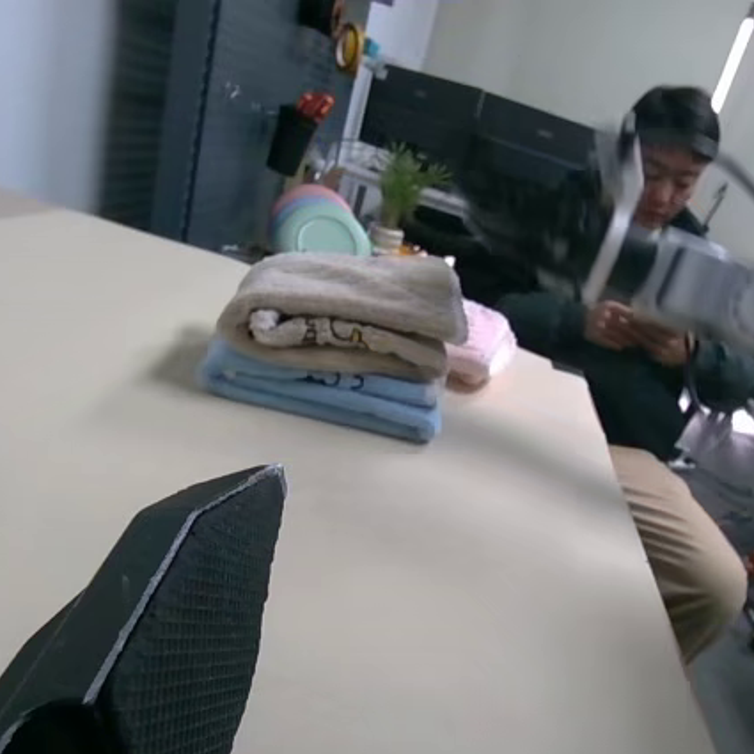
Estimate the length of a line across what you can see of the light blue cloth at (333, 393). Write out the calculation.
Real size ≈ 16.2 cm
Endpoints: (201, 367), (441, 415)
Apparent size = √((441 - 201)² + (415 - 367)²) = 245 px
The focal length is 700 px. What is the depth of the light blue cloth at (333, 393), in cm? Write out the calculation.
Distance from the camera = focal length × real size / apparent size = 700 × 16.2 / 245 = 46.3 cm
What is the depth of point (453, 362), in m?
0.616
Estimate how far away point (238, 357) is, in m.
0.458
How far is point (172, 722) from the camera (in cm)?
6.7
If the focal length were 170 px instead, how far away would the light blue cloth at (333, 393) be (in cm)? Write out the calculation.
Distance from the camera = focal length × real size / apparent size = 170 × 16.2 / 245 = 11.2 cm
